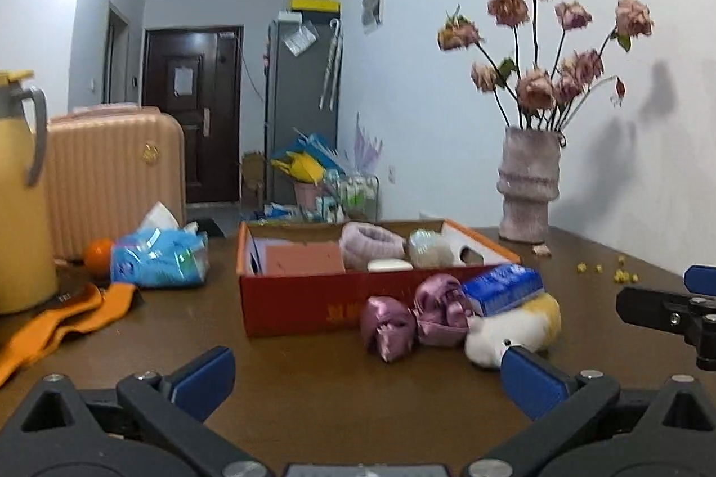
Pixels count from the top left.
Input: In this image, is the pink satin bow at (385, 324) narrower than 11 centimeters? (yes/no)
Output: Yes
Input: The pink satin bow at (385, 324) is how far from the camera (centimetres)? Leave out the unit.
Output: 39.5
Input: How far does the camera sit from the blue tissue pack at (498, 291) (centimetres)? Leave out the unit.
Output: 39.3
